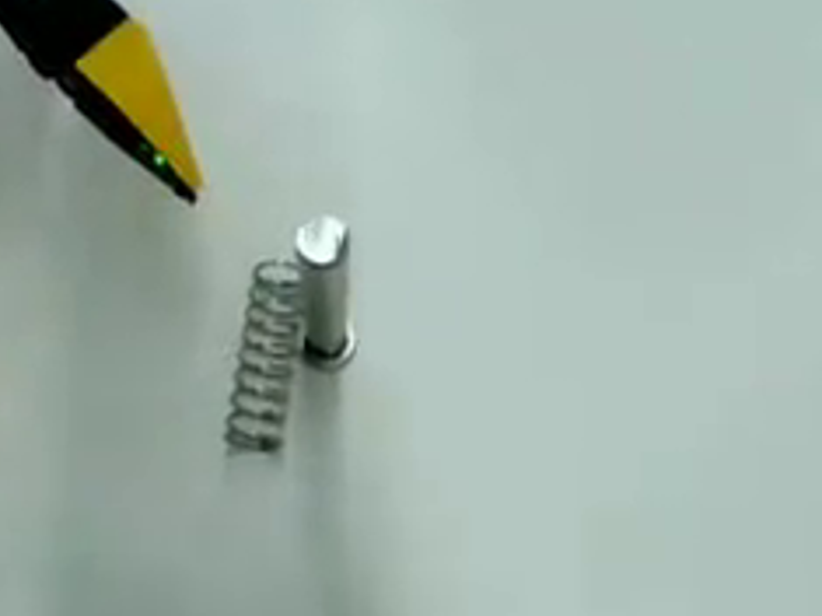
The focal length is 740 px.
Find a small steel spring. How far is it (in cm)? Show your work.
Location: (260, 407)
Edges: (252, 449), (283, 259)
Span in the image = sqrt((283 - 252)**2 + (449 - 259)**2) = 193 px
Physical span ~ 5.4 cm
Depth = focal length * physical span / span in the image = 740 * 5.4 / 193 = 20.7 cm
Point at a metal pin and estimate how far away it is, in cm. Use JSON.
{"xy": [323, 243], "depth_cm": 15.4}
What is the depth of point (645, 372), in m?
0.210
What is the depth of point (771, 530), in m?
0.194
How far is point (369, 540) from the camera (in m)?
0.190
